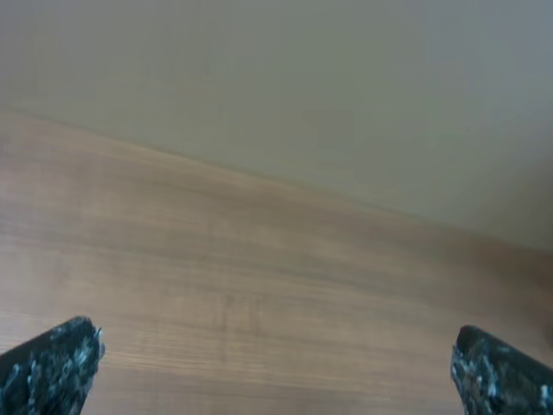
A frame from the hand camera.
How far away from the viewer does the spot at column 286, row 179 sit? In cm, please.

68.1 cm

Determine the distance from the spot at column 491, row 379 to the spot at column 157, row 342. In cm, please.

32.1 cm

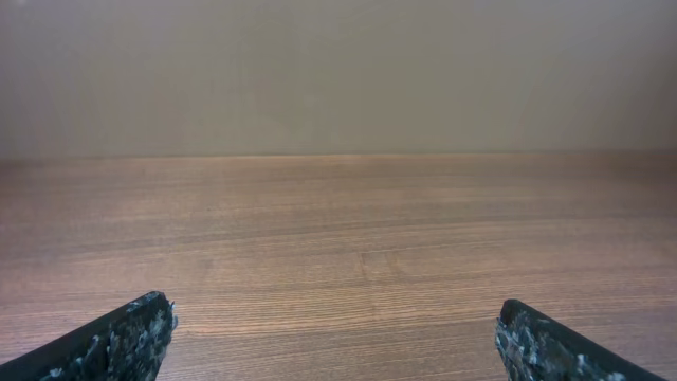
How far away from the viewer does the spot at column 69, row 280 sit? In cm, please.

33.5 cm

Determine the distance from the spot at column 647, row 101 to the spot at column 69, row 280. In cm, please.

96.9 cm

